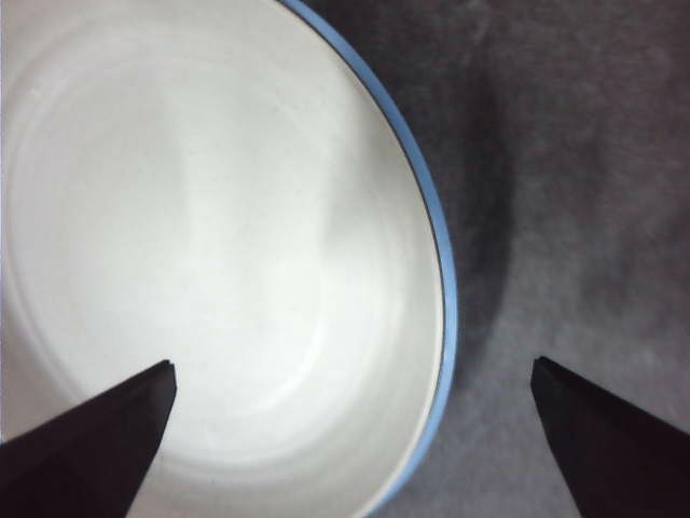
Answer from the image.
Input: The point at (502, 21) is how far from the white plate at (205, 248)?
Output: about 12.6 centimeters
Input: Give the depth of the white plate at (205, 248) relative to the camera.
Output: about 18.5 centimeters
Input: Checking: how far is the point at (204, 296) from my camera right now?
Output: about 19.0 centimeters
